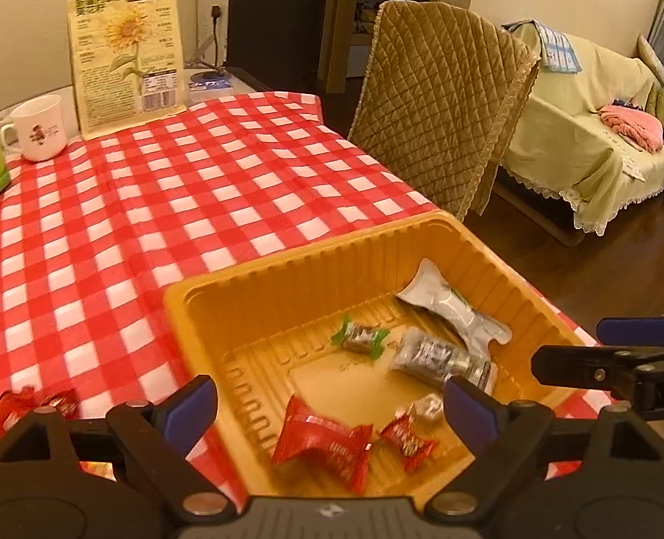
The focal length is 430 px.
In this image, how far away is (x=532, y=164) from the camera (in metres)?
1.848

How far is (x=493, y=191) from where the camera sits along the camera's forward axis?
2.135m

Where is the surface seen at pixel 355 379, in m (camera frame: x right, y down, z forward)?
(0.019, 0.088, 0.336)

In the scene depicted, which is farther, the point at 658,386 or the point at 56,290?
the point at 56,290

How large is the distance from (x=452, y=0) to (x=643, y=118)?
163.3cm

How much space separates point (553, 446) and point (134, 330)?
340mm

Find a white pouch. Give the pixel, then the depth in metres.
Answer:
[450, 306], 0.374 metres

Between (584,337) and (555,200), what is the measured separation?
182.3 cm

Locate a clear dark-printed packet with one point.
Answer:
(439, 360)

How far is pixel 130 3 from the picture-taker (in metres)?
0.547

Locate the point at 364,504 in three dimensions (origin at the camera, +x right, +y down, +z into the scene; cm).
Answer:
(0.5, 3.7, 6.0)

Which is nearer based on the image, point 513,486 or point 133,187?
point 513,486

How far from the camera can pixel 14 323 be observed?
32.1 cm

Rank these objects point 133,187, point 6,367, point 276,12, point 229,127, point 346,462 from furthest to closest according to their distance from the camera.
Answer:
point 276,12 > point 229,127 > point 133,187 > point 6,367 > point 346,462

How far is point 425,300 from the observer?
0.387 metres

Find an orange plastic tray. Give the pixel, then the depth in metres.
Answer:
(285, 283), 0.341 metres

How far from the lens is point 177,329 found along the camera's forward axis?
0.271 metres

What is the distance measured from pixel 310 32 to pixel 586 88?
1999 millimetres

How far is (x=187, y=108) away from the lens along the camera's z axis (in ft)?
2.242

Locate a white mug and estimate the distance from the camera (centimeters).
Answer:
[37, 129], 49.1 centimeters

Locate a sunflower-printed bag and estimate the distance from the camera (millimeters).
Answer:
(128, 55), 579 millimeters

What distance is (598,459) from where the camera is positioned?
63 millimetres

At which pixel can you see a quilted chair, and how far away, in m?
(442, 101), 0.913 m
